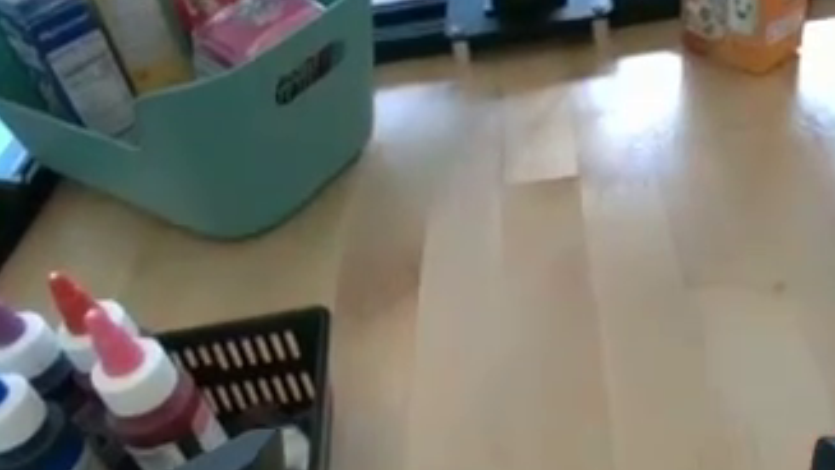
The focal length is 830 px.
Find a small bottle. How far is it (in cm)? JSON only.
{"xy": [162, 415], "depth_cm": 30.5}
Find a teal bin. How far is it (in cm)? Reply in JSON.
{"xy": [246, 136], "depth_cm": 46.1}
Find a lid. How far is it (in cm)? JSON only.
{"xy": [3, 407], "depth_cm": 29.8}
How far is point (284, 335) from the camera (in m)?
0.378
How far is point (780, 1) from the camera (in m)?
0.522
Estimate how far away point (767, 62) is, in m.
0.547
